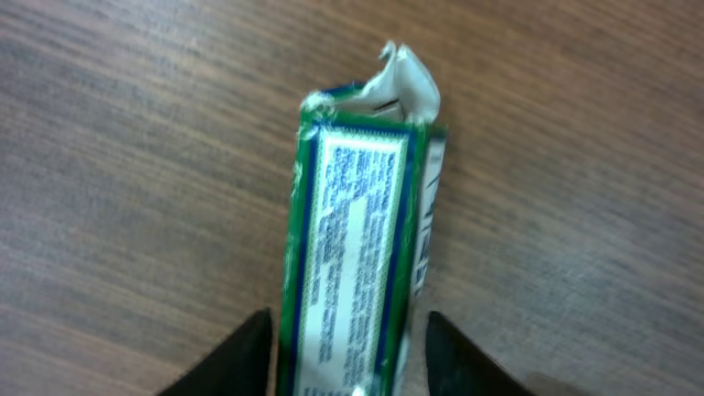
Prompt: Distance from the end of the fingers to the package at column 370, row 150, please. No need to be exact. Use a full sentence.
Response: Right now, the package at column 370, row 150 is 0.05 m from the gripper tips.

